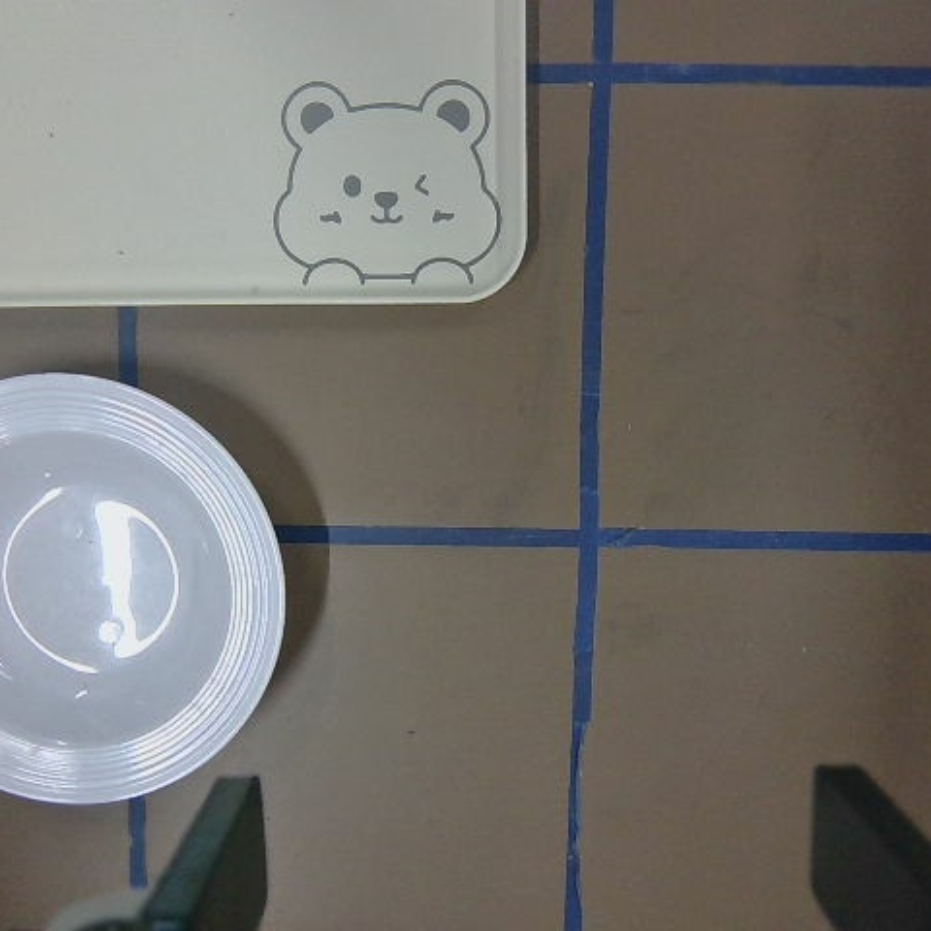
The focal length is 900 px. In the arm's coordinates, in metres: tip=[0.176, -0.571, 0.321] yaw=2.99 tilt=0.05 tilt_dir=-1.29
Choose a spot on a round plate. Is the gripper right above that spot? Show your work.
Round plate: pixel (66, 580)
Going straight down, the gripper lands at: (504, 545)
Offset right in the picture ≈ -0.236 m
Offset up in the picture ≈ -0.016 m
Picture right, in the arm's axes = (cos(yaw), sin(yaw)) = (cos(2.99), sin(2.99)) = (-0.989, 0.151)
Picture up, in the arm's axes = (-sin(yaw), cos(yaw)) = (-0.151, -0.989)
Move = offset right × picture right + offset up × picture up = -0.236 × (-0.989, 0.151) + (-0.016) × (-0.151, -0.989) = (0.236, -0.020) m
Goal = tip + move = (0.176, -0.571) + (0.236, -0.020) = (0.412, -0.591) m
Distance to move = √(0.236² + (-0.020)²) = 0.237 m
Lined up (within 0.02 m)? 0.237 ≥ 0.02, so no
